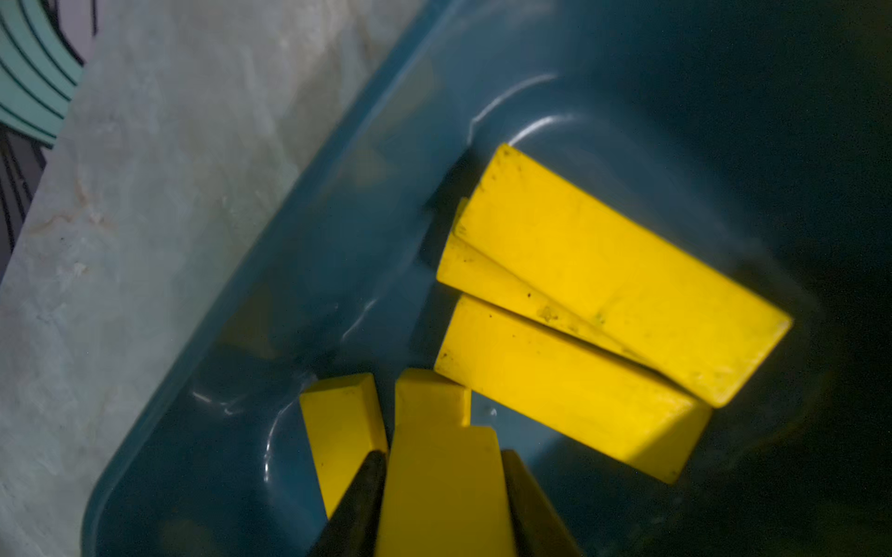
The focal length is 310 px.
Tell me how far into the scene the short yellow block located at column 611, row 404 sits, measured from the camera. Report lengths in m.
0.109 m
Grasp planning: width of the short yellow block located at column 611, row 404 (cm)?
3.2 cm
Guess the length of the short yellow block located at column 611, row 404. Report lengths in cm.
9.1 cm
